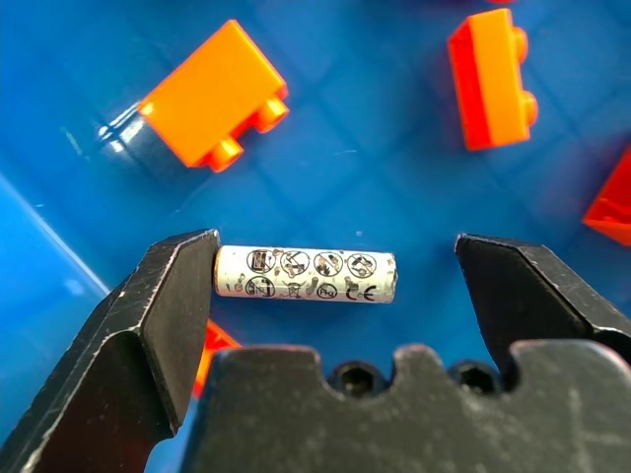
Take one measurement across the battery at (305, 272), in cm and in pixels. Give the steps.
True span ≈ 1.3 cm
Edge pixels: (304, 299), (306, 248)
Apparent span = √((306 − 304)² + (299 − 248)²) = 51 px
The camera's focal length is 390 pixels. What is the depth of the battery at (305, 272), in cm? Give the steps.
Depth = focal length × true span / apparent span = 390 × 1.3 / 51 = 9.9 cm
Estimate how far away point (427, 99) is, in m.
0.105
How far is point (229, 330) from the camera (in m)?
0.114
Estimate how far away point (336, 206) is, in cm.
11.0
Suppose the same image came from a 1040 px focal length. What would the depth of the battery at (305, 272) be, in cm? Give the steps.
Depth = focal length × true span / apparent span = 1040 × 1.3 / 51 = 26.5 cm
